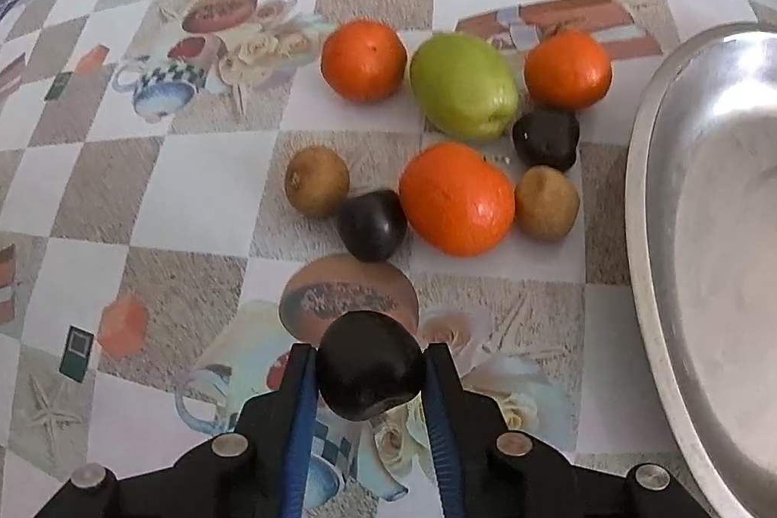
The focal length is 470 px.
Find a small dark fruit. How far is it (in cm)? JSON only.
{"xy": [368, 361], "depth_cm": 10.9}
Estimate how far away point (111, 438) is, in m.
0.17
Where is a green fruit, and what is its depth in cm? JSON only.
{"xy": [465, 87], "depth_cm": 15.9}
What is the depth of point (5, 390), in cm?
18.8
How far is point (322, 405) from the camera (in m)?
0.16
